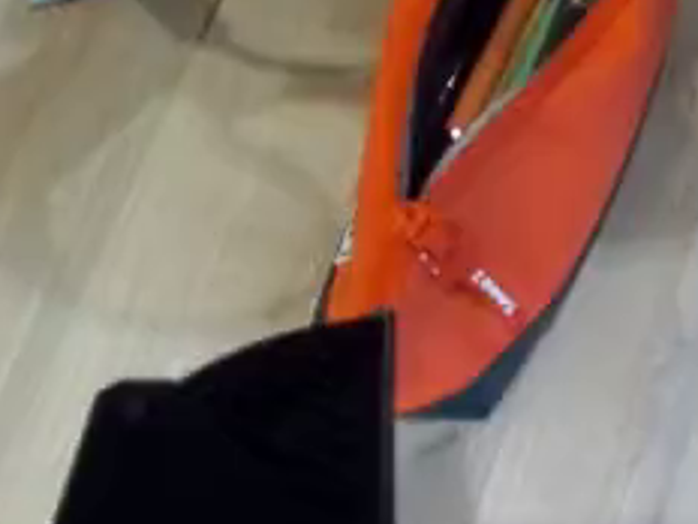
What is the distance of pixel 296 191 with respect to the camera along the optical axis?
18.00 inches

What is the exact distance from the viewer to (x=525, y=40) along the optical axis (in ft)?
1.381

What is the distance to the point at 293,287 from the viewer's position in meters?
0.444

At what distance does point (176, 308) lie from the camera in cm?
44.9

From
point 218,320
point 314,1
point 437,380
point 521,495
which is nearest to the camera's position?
point 437,380

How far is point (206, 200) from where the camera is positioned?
0.462m

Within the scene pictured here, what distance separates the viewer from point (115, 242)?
0.463 m

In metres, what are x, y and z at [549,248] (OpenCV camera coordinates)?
(0.069, -0.005, 0.375)

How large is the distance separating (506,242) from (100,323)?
0.181m

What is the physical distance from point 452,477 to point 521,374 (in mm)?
47

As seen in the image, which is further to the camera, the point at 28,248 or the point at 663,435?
the point at 28,248

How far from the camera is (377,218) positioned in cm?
34.5

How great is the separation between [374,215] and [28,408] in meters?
0.184

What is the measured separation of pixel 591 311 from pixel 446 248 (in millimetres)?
98

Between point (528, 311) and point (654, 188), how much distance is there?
91mm

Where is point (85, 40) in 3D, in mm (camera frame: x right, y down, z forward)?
(-118, -99, 497)

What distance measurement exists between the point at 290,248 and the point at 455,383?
0.335ft

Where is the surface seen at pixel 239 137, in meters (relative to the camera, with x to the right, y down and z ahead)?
(-0.046, -0.053, 0.470)

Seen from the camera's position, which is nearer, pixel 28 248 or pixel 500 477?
pixel 500 477

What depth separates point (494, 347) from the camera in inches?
15.05

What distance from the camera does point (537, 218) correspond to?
1.205ft

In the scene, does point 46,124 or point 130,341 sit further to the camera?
point 46,124

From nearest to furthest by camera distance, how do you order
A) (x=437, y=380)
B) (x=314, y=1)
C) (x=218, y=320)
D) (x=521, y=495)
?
(x=437, y=380) < (x=521, y=495) < (x=218, y=320) < (x=314, y=1)
